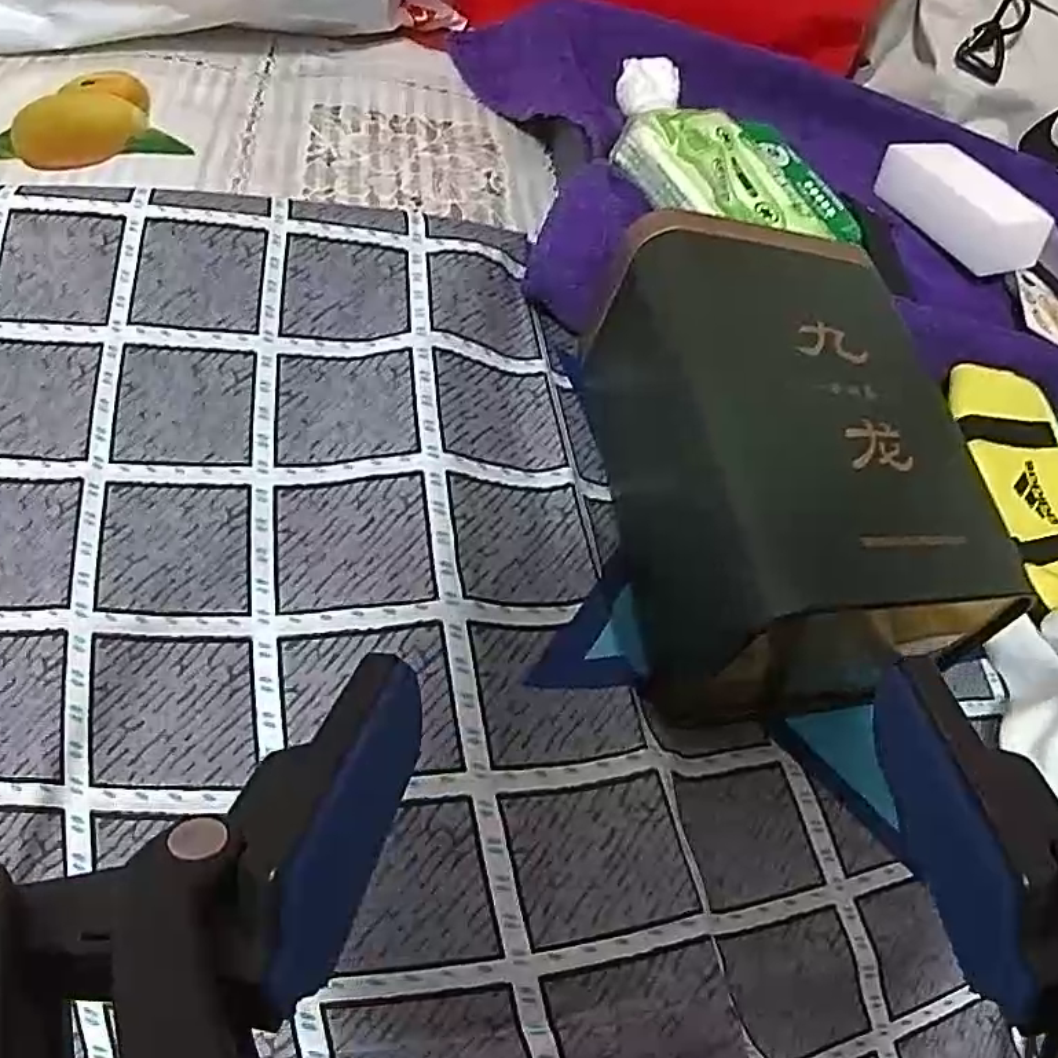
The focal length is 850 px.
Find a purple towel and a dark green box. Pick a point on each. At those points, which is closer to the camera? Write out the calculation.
Purple towel: at (551, 58), depth ≈ 31.4 cm
Dark green box: at (811, 530), depth ≈ 16.6 cm
Compare the depths: 16.6 < 31.4
Answer: dark green box
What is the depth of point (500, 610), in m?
0.189
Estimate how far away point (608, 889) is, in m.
0.157
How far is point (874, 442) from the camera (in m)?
0.188
